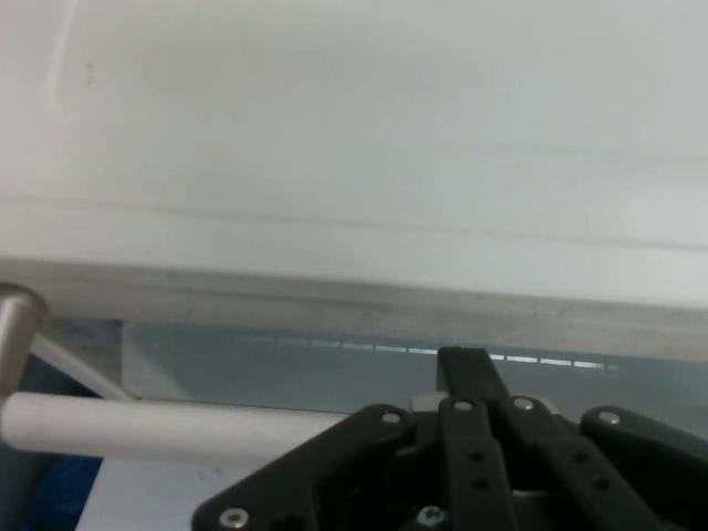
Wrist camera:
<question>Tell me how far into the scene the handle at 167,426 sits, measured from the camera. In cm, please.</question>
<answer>21.7 cm.</answer>
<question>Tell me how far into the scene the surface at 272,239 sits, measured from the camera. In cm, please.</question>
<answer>23.1 cm.</answer>
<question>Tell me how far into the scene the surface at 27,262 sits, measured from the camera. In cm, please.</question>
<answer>22.7 cm.</answer>
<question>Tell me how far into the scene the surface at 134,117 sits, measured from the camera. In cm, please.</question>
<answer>24.7 cm.</answer>
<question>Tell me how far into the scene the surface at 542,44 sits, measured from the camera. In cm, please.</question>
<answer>25.8 cm.</answer>
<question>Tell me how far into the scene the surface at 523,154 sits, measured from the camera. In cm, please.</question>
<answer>24.3 cm.</answer>
